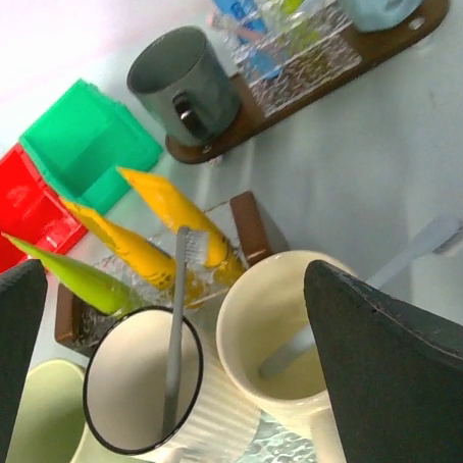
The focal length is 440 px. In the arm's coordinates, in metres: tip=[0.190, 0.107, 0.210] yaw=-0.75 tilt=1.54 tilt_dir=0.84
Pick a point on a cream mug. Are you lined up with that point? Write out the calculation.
Cream mug: at (274, 330)
Going straight down, the gripper lands at: (346, 403)
Error right in the image ≈ -0.027 m
Error up in the image ≈ 0.042 m
Image right, in the arm's axes = (cos(yaw), sin(yaw)) = (cos(-0.75), sin(-0.75)) = (0.732, -0.682)
Image up, in the arm's axes = (-sin(yaw), cos(yaw)) = (0.682, 0.732)
Move = error right × image right + error up × image up = -0.027 × (0.732, -0.682) + 0.042 × (0.682, 0.732) = (0.009, 0.049) m
Goal = tip + move = (0.190, 0.107) + (0.009, 0.049) = (0.199, 0.156) m
Length of the move = √(0.009² + 0.049²) = 0.050 m
Lined up (within 0.02 m)? 0.050 ≥ 0.02, so no
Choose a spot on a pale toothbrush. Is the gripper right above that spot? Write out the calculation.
Pale toothbrush: at (392, 264)
Going straight down, the gripper lands at: (346, 403)
Error right in the image ≈ 0.059 m
Error up in the image ≈ 0.030 m
Image right, in the arm's axes = (cos(yaw), sin(yaw)) = (cos(-0.75), sin(-0.75)) = (0.732, -0.682)
Image up, in the arm's axes = (-sin(yaw), cos(yaw)) = (0.682, 0.732)
Move = error right × image right + error up × image up = 0.059 × (0.732, -0.682) + 0.030 × (0.682, 0.732) = (0.064, -0.018) m
Goal = tip + move = (0.190, 0.107) + (0.064, -0.018) = (0.254, 0.089) m
Length of the move = √(0.064² + (-0.018)²) = 0.066 m
Lined up (within 0.02 m)? 0.066 ≥ 0.02, so no
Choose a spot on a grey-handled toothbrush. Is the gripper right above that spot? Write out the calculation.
Grey-handled toothbrush: at (175, 321)
Going straight down, the gripper lands at: (346, 403)
Error right in the image ≈ -0.063 m
Error up in the image ≈ 0.034 m
Image right, in the arm's axes = (cos(yaw), sin(yaw)) = (cos(-0.75), sin(-0.75)) = (0.732, -0.682)
Image up, in the arm's axes = (-sin(yaw), cos(yaw)) = (0.682, 0.732)
Move = error right × image right + error up × image up = -0.063 × (0.732, -0.682) + 0.034 × (0.682, 0.732) = (-0.023, 0.068) m
Goal = tip + move = (0.190, 0.107) + (-0.023, 0.068) = (0.167, 0.175) m
Length of the move = √((-0.023)² + 0.068²) = 0.072 m
Lined up (within 0.02 m)? 0.072 ≥ 0.02, so no
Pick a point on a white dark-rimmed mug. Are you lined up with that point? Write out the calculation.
White dark-rimmed mug: at (142, 382)
Going straight down, the gripper lands at: (346, 403)
Error right in the image ≈ -0.114 m
Error up in the image ≈ 0.015 m
Image right, in the arm's axes = (cos(yaw), sin(yaw)) = (cos(-0.75), sin(-0.75)) = (0.732, -0.682)
Image up, in the arm's axes = (-sin(yaw), cos(yaw)) = (0.682, 0.732)
Move = error right × image right + error up × image up = -0.114 × (0.732, -0.682) + 0.015 × (0.682, 0.732) = (-0.073, 0.089) m
Goal = tip + move = (0.190, 0.107) + (-0.073, 0.089) = (0.117, 0.196) m
Length of the move = √((-0.073)² + 0.089²) = 0.115 m
Lined up (within 0.02 m)? 0.115 ≥ 0.02, so no
